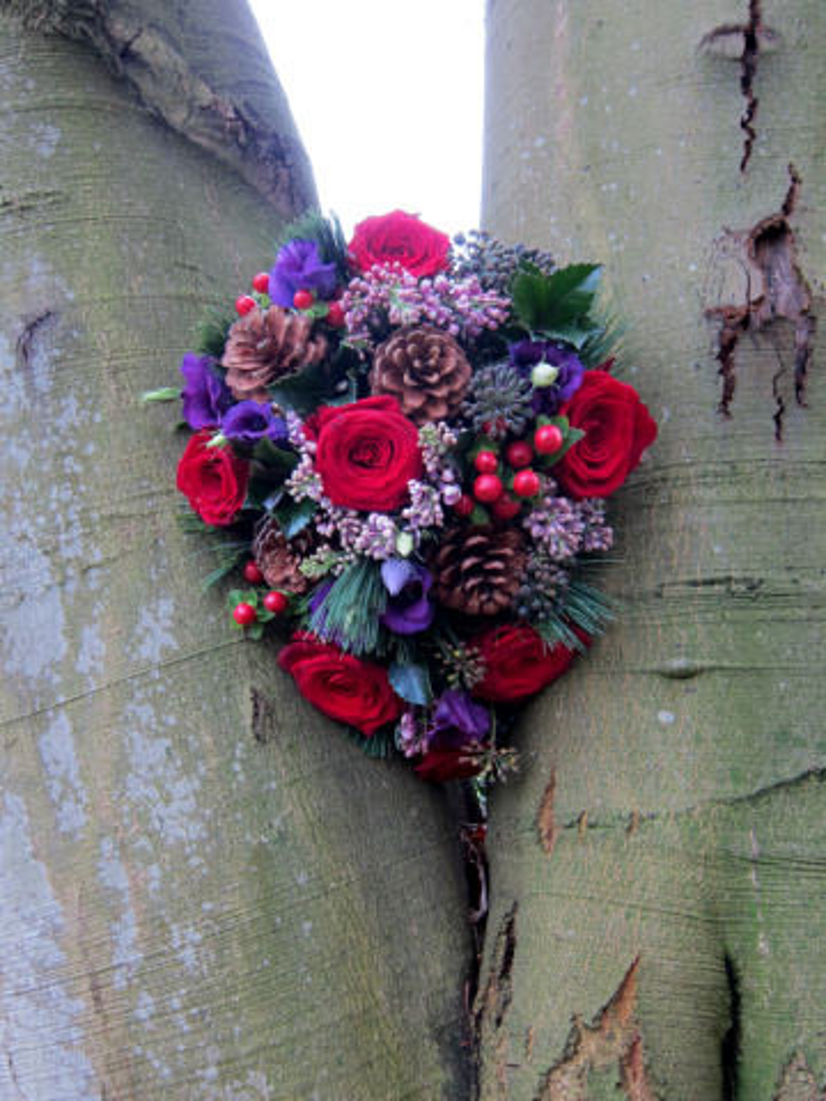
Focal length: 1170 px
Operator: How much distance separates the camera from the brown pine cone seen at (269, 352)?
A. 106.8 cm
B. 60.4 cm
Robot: B
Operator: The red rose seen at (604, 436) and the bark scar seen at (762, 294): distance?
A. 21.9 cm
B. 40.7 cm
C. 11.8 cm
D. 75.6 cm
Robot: C
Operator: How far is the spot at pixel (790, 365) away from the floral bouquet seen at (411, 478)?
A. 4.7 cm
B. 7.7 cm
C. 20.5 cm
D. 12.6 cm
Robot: C
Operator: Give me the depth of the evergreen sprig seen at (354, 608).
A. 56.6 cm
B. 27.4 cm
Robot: A
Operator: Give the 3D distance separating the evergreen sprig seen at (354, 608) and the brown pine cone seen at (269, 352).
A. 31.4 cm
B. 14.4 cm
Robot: B
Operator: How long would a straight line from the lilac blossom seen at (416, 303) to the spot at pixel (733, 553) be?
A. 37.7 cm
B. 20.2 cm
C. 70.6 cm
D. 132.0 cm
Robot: B
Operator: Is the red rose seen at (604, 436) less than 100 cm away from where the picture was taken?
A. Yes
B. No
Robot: A
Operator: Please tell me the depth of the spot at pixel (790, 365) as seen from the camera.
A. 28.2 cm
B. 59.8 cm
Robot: B
